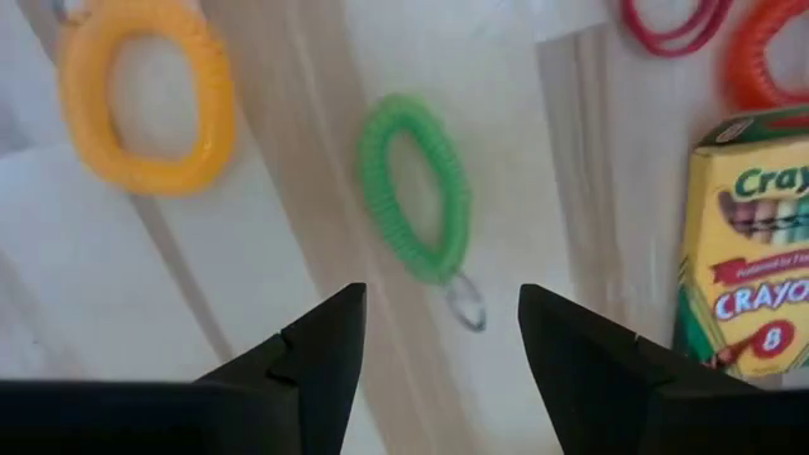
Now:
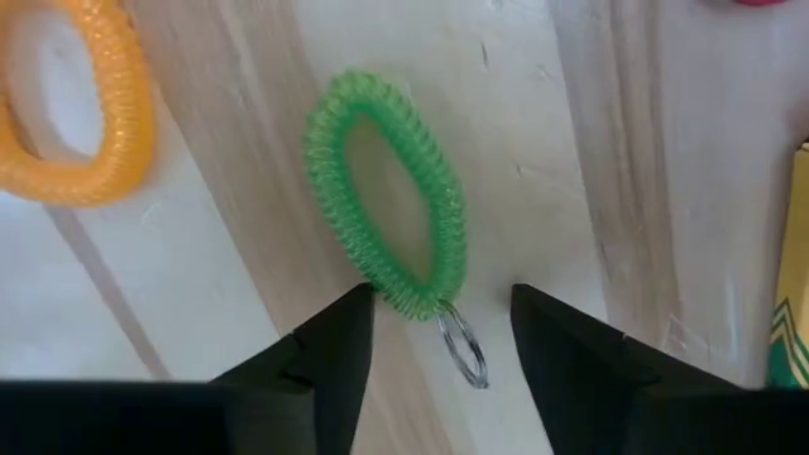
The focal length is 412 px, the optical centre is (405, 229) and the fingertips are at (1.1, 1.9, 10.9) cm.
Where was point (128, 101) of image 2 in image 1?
[219, 111]
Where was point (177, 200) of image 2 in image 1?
[245, 191]
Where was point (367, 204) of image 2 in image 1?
[399, 194]
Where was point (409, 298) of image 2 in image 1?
[425, 267]
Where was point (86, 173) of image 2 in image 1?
[179, 167]
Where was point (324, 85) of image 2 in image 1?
[375, 103]
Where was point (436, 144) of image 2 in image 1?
[455, 152]
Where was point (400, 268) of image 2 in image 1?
[419, 245]
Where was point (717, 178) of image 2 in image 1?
[644, 171]
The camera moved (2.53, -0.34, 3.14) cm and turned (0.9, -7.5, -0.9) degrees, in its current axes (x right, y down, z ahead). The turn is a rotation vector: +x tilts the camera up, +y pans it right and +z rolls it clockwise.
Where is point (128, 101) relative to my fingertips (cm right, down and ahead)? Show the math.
Match in image 1: (219, 111)
Lens distortion: small
With the camera's turn undone = (219, 111) rotated by (-0.9, 7.5, 0.9) degrees = (283, 121)
Parallax in x = 283 - 128 = 155 px
Pixels from centre = 283 - 405 = -122 px
Depth = (focal length * move right - pixels from centre * move ahead) / parallax = (412 * 2.53 - (-122) * 3.14) / 155 = (1042.36 - (-383.08)) / 155 = 1425.44 / 155 = 9.2 cm
Right of the camera = (x - centre x) * depth / focal length = (128 - 405) * 9.2 / 412 = -6.2 cm
Down from the camera = (y - centre y) * depth / focal length = (101 - 229) * 9.2 / 412 = -2.9 cm
Offset = (right, down, depth) - fingertips = (-6.2, -2.9, 9.2) - (1.1, 1.9, 10.9) = (-7.3, -4.8, -1.7) cm
Would closing now pinch that exact spot? no
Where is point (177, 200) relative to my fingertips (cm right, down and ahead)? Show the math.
Match in image 1: (245, 191)
Lens distortion: small
With the camera's turn undone = (245, 191) rotated by (-0.9, 7.5, 0.9) degrees = (305, 197)
Parallax in x = 305 - 177 = 128 px
Pixels from centre = 305 - 405 = -100 px
Depth = (focal length * move right - pixels from centre * move ahead) / parallax = (412 * 2.53 - (-100) * 3.14) / 128 = (1042.36 - (-314)) / 128 = 1356.36 / 128 = 10.6 cm
Right of the camera = (x - centre x) * depth / focal length = (177 - 405) * 10.6 / 412 = -5.9 cm
Down from the camera = (y - centre y) * depth / focal length = (200 - 229) * 10.6 / 412 = -0.7 cm
Offset = (right, down, depth) - fingertips = (-5.9, -0.7, 10.6) - (1.1, 1.9, 10.9) = (-7.0, -2.6, -0.3) cm
Would closing now pinch that exact spot? no
